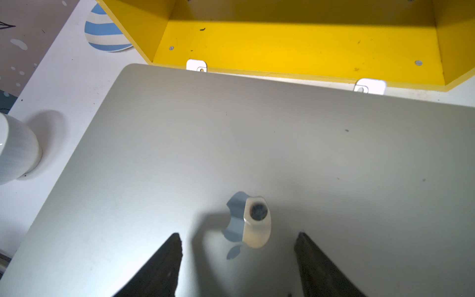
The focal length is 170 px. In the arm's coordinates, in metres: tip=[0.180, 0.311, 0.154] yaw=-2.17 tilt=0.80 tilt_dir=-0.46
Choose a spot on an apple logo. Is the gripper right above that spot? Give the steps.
Apple logo: pixel (235, 221)
Where the gripper would land: (241, 238)
Error right in the picture: about -0.004 m
Error up in the picture: about 0.009 m
Picture right, in the arm's axes = (cos(yaw), sin(yaw)) = (cos(-2.17), sin(-2.17)) = (-0.564, -0.826)
Picture up, in the arm's axes = (-sin(yaw), cos(yaw)) = (0.826, -0.564)
Move = error right * picture right + error up * picture up = -0.004 * (-0.564, -0.826) + 0.009 * (0.826, -0.564) = (0.010, -0.002) m
Goal = tip + move = (0.180, 0.311) + (0.010, -0.002) = (0.190, 0.309) m
Length of the move = sqrt(0.010^2 + (-0.002)^2) = 0.010 m
Lined up (within 0.02 m)? 0.010 < 0.02, so yes
